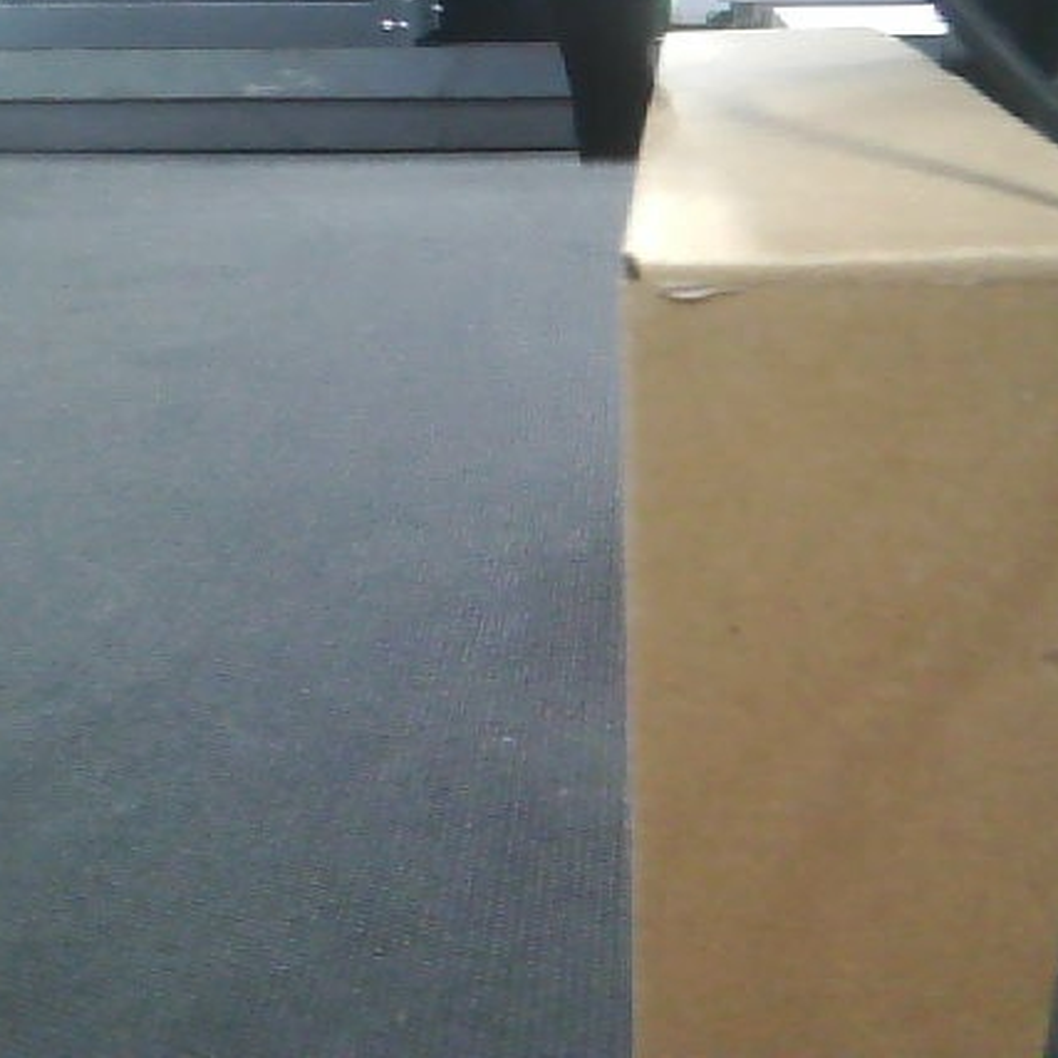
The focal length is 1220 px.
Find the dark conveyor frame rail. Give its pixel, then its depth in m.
(424, 95), 0.949 m
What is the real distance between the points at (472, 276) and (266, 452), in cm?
24.4
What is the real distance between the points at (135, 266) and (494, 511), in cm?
41.2
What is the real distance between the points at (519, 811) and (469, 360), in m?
0.32
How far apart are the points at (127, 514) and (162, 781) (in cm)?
16.0
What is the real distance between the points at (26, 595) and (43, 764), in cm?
9.6
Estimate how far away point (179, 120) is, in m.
0.96
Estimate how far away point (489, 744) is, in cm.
29.9
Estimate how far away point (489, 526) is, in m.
0.41
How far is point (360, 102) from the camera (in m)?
0.96
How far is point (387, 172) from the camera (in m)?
0.96
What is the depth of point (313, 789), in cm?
28.3
